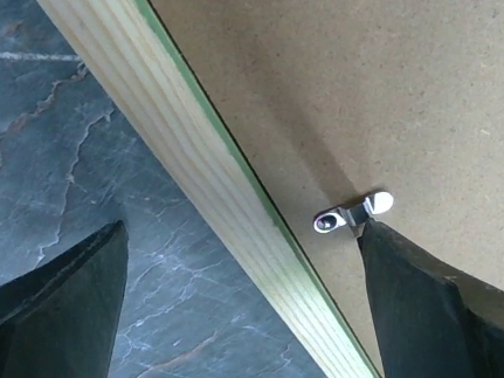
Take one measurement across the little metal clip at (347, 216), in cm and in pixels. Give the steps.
Real size ≈ 2.7 cm
Edge pixels: (314, 230), (393, 199)
Apparent size = √((393 − 314)² + (230 − 199)²) = 85 px
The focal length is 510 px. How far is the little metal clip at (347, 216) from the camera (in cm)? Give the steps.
Depth = focal length × real size ÷ apparent size = 510 × 2.7 ÷ 85 = 16.2 cm
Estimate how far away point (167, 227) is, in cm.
15.6
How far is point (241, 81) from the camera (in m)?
0.128
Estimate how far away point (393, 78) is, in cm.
13.6
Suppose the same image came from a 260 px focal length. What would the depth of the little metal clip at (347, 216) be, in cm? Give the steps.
Depth = focal length × real size ÷ apparent size = 260 × 2.7 ÷ 85 = 8.3 cm
